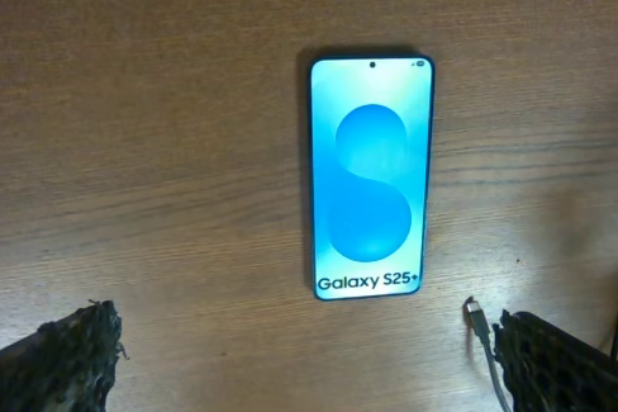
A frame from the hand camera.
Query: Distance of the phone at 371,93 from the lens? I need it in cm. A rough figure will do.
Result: Estimated at 24 centimeters.
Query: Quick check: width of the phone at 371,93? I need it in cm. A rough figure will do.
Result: I'd estimate 7 centimeters.
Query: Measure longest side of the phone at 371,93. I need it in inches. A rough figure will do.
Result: Estimated 6 inches.
